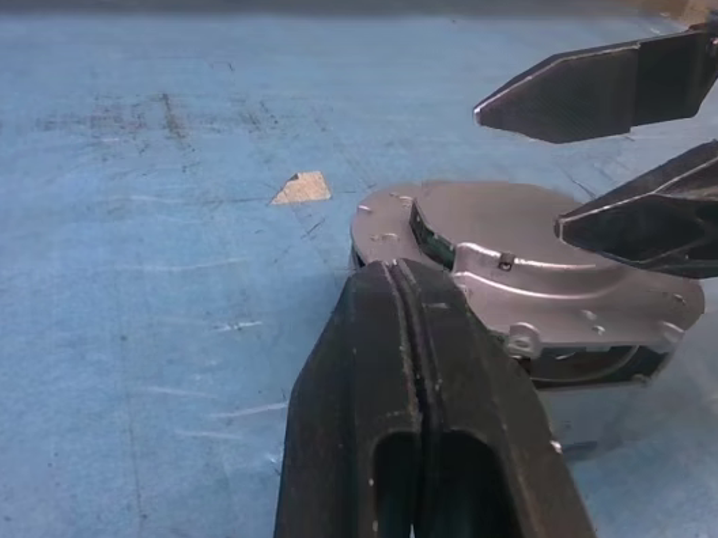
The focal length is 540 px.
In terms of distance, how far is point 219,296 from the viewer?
0.18 meters

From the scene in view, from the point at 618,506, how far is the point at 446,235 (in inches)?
3.29

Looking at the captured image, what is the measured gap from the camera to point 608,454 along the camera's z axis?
0.514ft

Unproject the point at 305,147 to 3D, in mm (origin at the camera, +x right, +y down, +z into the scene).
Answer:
(-28, -63, 275)

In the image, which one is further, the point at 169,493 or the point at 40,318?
the point at 40,318

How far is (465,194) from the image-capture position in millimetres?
160

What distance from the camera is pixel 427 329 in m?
0.07

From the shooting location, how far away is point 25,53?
12.56 inches

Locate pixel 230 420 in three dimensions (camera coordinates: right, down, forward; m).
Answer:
(-0.034, 0.041, 0.145)

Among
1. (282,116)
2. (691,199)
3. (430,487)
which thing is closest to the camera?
(430,487)

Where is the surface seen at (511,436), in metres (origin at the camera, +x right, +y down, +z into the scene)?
(0.017, 0.019, 0.062)

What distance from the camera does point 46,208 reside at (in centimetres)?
20.3

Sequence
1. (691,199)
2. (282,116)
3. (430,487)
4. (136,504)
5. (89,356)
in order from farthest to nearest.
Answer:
(282,116) → (89,356) → (136,504) → (691,199) → (430,487)

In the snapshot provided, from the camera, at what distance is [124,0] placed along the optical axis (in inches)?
17.11

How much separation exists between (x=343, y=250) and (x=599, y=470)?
112mm

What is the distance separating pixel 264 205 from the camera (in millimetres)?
227

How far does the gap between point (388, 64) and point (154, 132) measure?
7.90 inches

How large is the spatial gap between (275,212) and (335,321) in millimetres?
152

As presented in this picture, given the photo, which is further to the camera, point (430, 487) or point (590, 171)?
point (590, 171)

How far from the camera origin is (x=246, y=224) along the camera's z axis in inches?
8.44

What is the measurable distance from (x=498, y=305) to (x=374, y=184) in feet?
0.45

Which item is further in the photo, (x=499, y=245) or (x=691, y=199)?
(x=499, y=245)

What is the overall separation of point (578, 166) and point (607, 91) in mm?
144
